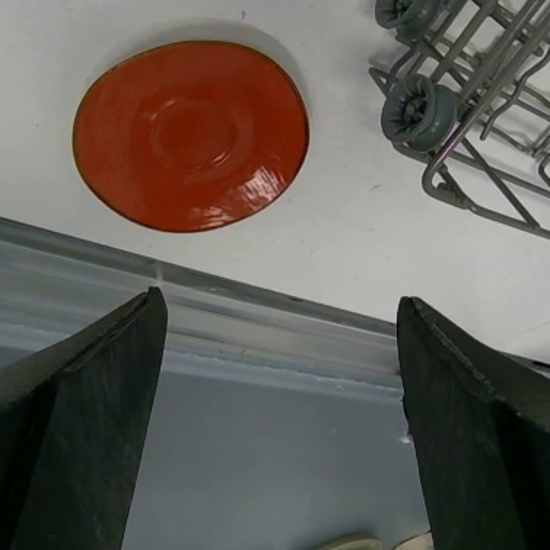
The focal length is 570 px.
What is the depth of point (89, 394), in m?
0.099
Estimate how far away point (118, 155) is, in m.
0.293
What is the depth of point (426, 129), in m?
0.232
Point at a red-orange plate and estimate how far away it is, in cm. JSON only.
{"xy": [190, 139], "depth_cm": 30.4}
